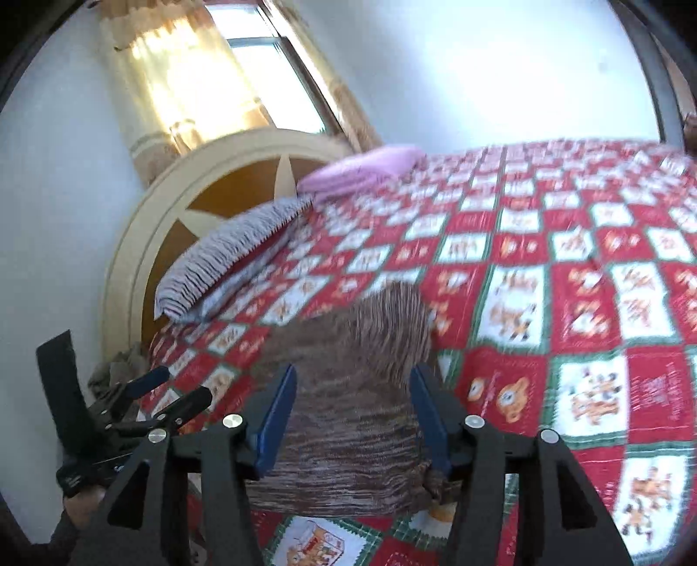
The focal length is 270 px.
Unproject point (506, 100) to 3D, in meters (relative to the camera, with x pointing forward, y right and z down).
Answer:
(1.281, 1.127, -1.438)

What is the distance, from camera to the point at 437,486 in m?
0.131

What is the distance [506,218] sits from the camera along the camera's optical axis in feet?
1.376

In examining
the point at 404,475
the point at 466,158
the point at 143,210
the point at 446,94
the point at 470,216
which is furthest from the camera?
the point at 446,94

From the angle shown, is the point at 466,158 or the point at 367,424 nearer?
the point at 367,424

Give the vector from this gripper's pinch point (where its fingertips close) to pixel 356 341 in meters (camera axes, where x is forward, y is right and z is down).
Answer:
(0.151, 0.004, 0.008)

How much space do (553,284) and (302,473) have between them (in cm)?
33.7

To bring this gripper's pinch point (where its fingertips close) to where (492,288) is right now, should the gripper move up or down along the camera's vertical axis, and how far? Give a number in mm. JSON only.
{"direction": "up", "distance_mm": 50}

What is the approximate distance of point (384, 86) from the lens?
1.646 metres

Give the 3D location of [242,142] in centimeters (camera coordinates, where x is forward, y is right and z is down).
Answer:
(102.7, -51.1, -74.1)

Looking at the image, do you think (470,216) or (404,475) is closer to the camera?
(404,475)

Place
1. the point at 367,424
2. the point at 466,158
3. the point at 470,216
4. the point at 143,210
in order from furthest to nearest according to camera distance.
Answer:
the point at 466,158 > the point at 143,210 > the point at 470,216 > the point at 367,424

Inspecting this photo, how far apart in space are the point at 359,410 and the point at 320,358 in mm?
87

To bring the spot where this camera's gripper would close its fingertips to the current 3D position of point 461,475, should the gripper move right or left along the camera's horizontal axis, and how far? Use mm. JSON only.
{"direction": "right", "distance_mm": 31}

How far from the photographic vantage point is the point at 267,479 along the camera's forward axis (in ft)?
0.603

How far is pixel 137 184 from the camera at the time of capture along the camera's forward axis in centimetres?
73.9

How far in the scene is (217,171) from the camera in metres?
0.961

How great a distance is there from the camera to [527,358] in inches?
8.07

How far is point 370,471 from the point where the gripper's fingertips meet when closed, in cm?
10.0

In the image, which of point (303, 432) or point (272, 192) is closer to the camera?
point (303, 432)

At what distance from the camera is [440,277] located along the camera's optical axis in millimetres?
369

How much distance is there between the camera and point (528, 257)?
31.6cm

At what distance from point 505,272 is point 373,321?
19.4 cm

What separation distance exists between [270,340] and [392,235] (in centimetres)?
34.9

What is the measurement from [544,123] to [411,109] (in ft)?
3.450

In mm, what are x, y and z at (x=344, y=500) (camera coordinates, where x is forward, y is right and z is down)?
(159, -5, 151)

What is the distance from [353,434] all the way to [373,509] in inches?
2.64
